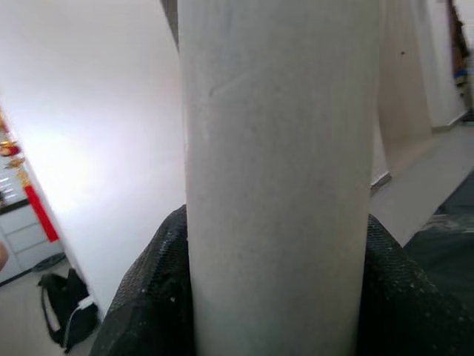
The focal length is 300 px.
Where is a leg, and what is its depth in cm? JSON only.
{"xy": [273, 170], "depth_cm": 5.1}
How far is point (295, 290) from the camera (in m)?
0.05
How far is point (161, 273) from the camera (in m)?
0.06
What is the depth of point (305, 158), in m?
0.05
